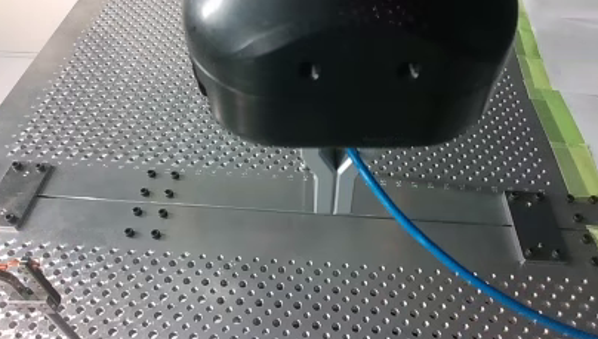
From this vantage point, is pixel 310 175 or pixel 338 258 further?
pixel 310 175

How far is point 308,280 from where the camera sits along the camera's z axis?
19.09 inches

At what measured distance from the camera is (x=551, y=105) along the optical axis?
0.680m

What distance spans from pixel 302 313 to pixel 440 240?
18.3 cm

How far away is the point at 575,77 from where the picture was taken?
0.730m

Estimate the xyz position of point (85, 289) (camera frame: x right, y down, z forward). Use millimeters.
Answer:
(-224, 126, 470)

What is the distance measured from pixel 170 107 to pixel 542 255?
523 millimetres

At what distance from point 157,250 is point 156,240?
0.047 feet

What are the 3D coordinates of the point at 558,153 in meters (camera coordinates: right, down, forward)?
(0.353, -0.022, 0.615)

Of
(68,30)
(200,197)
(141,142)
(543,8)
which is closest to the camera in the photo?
(200,197)

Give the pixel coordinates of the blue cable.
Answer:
(431, 247)

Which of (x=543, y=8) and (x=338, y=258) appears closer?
(x=338, y=258)

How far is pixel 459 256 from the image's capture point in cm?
50.5

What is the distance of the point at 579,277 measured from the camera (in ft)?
1.604

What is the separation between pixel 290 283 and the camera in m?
0.479

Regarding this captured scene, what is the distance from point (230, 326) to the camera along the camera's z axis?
446 millimetres

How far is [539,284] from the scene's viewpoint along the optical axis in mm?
483

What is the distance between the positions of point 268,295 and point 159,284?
0.383 feet
